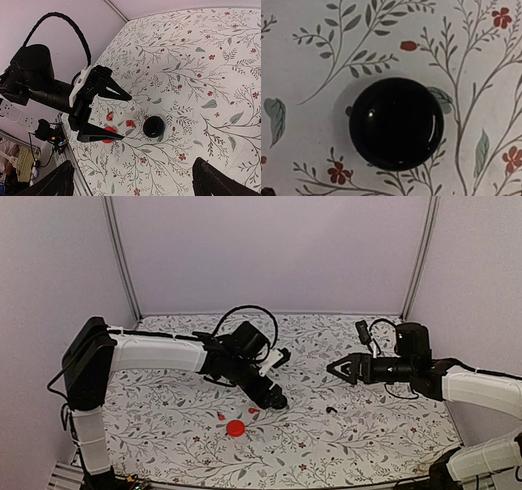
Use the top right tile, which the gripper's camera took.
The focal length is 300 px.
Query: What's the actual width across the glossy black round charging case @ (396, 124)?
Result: 4.8 cm
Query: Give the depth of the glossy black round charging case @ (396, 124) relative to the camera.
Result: 14.7 cm
